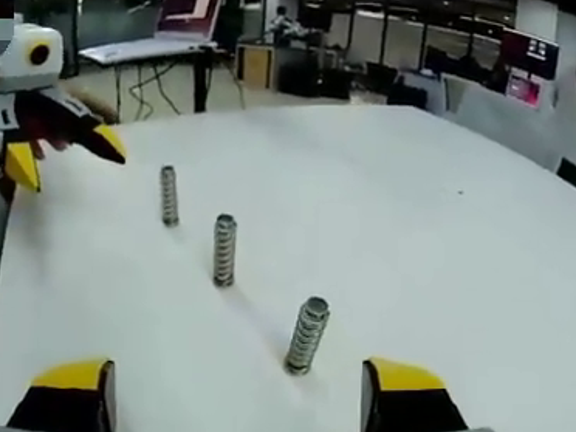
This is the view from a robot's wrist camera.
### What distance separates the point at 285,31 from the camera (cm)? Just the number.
465.6

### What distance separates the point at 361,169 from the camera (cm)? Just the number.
50.4

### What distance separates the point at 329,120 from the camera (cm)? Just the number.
72.9

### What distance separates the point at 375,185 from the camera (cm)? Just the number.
46.3

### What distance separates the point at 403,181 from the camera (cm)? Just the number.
48.7

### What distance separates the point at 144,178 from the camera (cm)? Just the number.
39.6

